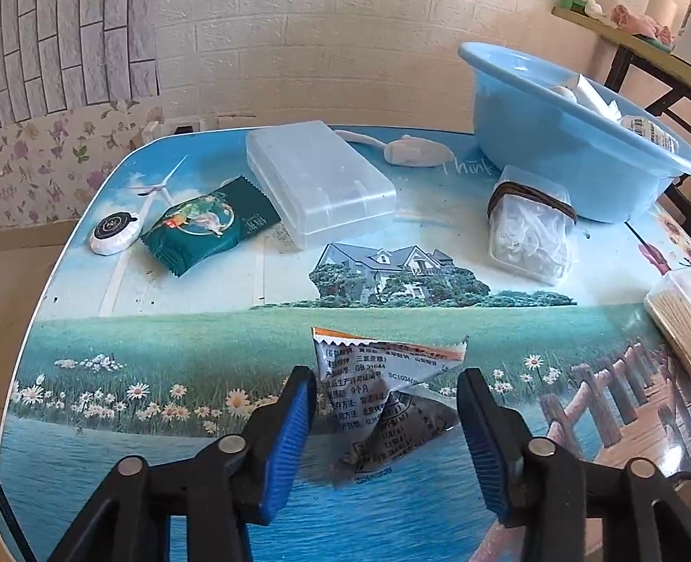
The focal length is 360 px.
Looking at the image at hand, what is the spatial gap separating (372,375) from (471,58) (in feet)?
0.779

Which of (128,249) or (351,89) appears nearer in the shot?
(128,249)

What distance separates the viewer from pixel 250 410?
133mm

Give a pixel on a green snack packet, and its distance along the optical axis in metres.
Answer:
(209, 225), 0.191 metres

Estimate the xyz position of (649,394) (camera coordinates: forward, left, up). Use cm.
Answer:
(13.7, -16.5, -6.4)

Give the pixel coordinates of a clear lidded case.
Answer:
(319, 180)

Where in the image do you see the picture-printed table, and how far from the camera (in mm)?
[323, 535], 101 mm

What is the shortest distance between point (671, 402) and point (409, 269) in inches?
7.03

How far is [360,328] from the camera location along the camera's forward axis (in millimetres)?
164

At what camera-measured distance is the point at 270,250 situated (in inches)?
7.70

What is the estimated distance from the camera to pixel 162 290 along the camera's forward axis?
0.566 ft

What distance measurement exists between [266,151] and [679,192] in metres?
0.729

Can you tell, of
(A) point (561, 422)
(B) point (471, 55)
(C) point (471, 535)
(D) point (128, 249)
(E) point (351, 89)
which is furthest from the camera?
(E) point (351, 89)

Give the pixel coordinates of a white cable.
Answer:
(412, 151)

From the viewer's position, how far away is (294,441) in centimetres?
9.1

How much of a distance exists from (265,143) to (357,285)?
11.8 centimetres

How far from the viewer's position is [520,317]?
173 millimetres

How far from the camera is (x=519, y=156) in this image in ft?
0.774

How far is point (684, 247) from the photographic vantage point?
0.819 feet

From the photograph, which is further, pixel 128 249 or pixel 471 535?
pixel 128 249

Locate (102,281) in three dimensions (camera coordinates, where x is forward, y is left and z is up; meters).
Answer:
(0.174, 0.141, 0.000)
